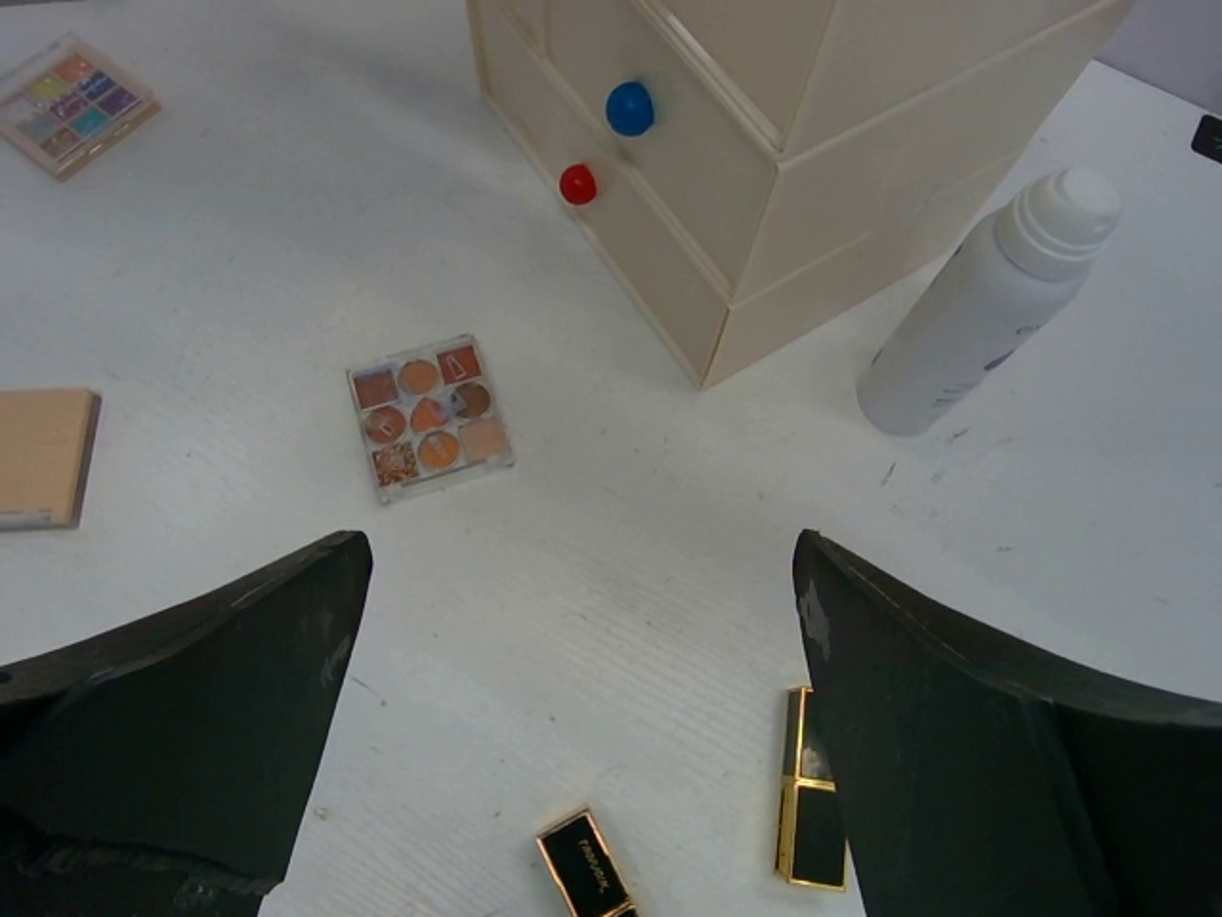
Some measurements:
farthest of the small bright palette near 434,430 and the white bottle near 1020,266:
The small bright palette
